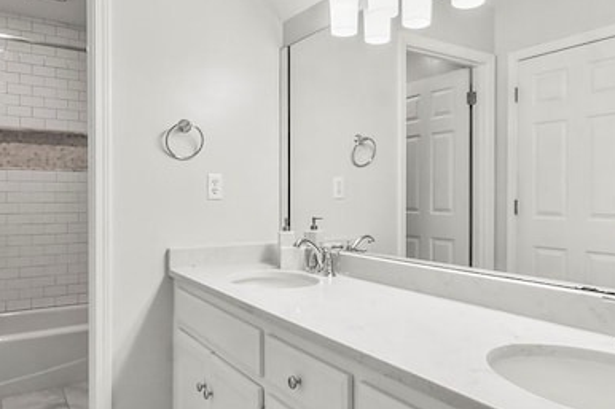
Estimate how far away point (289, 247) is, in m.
2.16
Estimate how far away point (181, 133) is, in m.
2.15
